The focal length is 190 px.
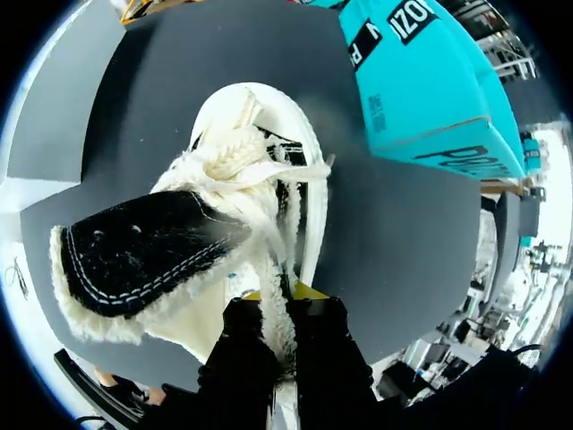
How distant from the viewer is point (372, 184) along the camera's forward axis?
0.21 meters

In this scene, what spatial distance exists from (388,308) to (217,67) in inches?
15.98

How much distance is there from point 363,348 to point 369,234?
0.641 feet

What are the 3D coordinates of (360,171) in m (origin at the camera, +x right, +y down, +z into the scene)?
(0.085, -0.049, 0.209)

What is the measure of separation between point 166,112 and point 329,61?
217mm

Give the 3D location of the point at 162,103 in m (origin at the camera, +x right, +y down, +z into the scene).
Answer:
(-0.144, -0.126, 0.154)

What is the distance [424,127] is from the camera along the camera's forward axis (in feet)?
0.39

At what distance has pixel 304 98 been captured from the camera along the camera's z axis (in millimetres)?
190

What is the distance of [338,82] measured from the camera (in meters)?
0.20

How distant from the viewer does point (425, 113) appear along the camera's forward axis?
11.2 centimetres

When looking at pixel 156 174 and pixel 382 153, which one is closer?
pixel 156 174

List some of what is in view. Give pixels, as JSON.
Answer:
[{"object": "shoebox", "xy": [430, 81]}, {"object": "black tongue", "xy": [143, 242]}, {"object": "shoe", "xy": [269, 180]}]

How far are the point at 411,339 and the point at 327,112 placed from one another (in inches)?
17.37

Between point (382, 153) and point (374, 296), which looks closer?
point (382, 153)

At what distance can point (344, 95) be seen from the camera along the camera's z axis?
20.0 centimetres

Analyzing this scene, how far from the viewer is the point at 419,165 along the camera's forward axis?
0.760 feet

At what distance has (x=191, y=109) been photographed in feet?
0.54

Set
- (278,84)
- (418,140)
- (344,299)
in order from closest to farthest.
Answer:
1. (418,140)
2. (278,84)
3. (344,299)
